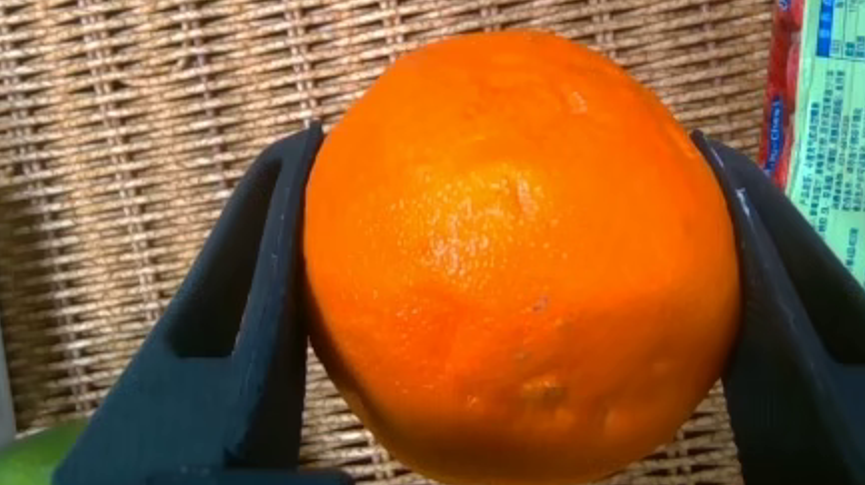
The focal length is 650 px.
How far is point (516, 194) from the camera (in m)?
0.077
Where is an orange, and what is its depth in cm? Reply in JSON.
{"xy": [520, 242], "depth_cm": 7.6}
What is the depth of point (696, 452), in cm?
18.4
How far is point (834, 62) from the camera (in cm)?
16.1
